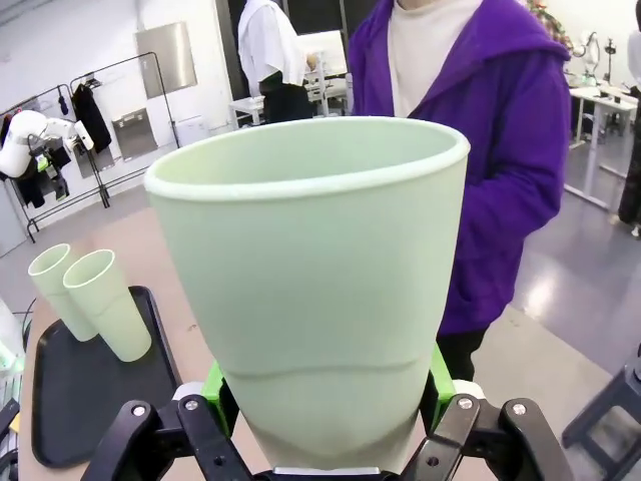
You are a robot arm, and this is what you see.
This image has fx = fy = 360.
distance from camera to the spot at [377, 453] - 11 centimeters.
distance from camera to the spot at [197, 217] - 6 centimeters.
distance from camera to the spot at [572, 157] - 313 centimeters.
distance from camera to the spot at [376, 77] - 61 centimeters.
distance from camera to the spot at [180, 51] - 339 centimeters.
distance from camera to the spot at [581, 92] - 207 centimeters.
